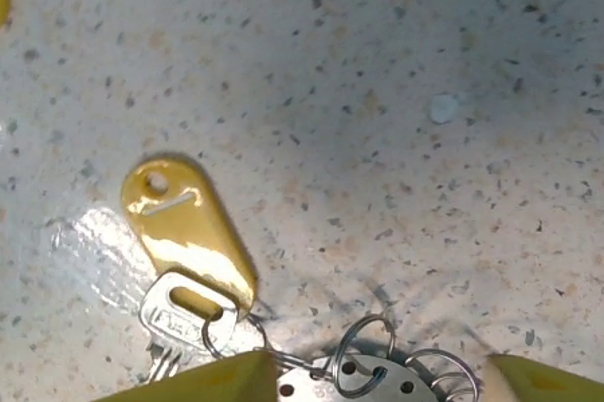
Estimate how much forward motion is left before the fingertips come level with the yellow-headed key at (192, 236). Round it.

5 cm.

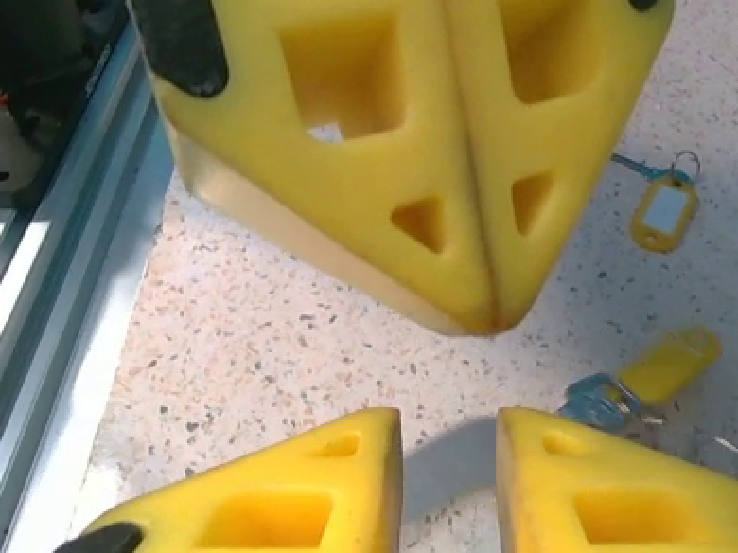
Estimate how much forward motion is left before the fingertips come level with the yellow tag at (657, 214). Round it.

23 cm.

